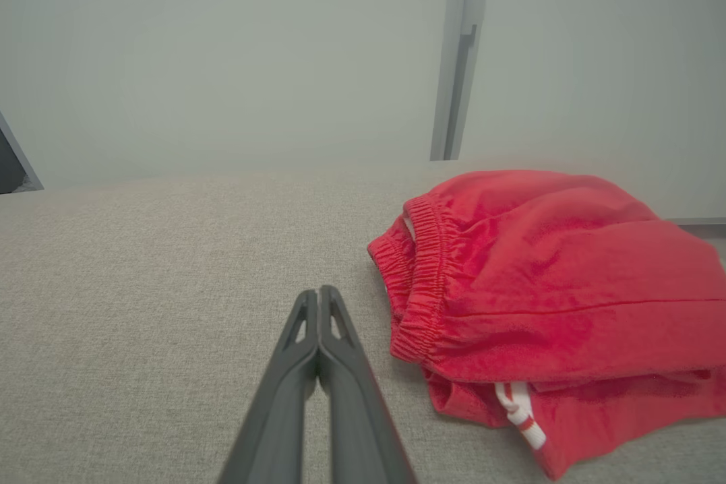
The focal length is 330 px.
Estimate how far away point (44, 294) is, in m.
0.262
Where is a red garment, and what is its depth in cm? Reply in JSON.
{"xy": [570, 314], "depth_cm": 15.9}
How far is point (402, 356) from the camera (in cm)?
16.8
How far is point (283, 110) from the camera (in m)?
0.689
